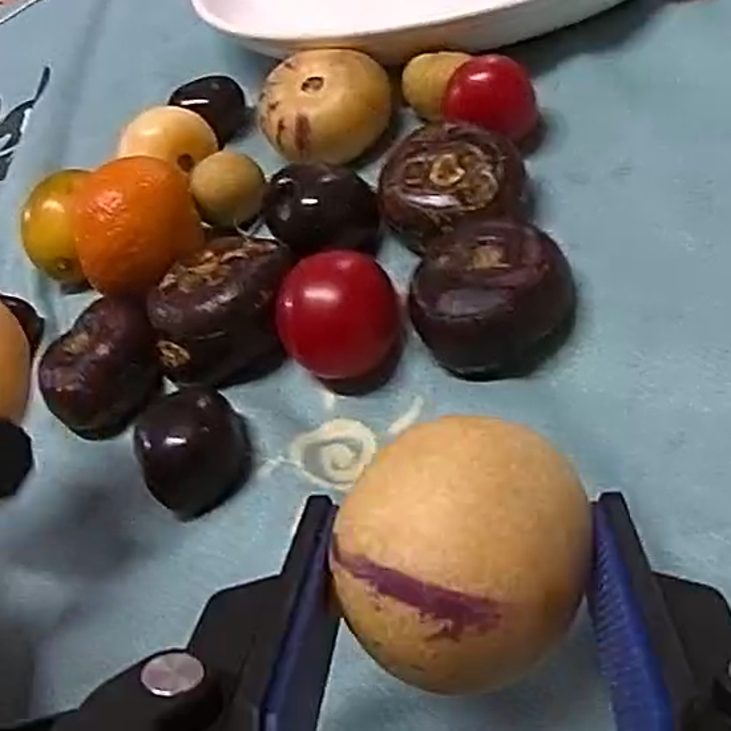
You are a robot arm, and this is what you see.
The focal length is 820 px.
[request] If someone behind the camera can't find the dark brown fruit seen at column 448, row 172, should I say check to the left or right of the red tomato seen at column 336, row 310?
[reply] Right.
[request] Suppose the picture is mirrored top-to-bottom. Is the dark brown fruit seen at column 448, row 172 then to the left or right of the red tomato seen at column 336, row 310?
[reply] Right.
